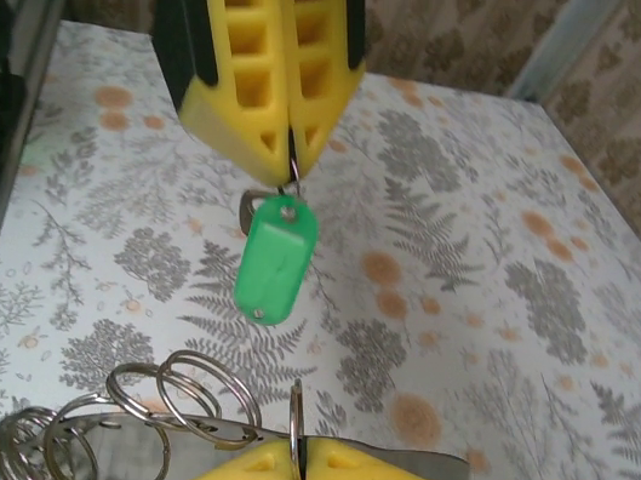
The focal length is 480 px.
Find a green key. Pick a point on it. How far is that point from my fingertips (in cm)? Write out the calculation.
Where the fingertips would meet: at (299, 464), depth ≈ 9.3 cm
Green key: at (285, 227), depth ≈ 15.2 cm
Forward = object depth - fingertip depth = 15.2 - 9.3 = 5.9 cm
Right of the fingertips ≈ -0.4 cm
Down from the fingertips ≈ -5.4 cm
Total distance = √(forward² + right² + down²) = √(5.9² + (-0.4)² + (-5.4)²) = 8.0 cm
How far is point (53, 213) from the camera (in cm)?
38.7
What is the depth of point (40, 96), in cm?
46.6
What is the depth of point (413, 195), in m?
0.524
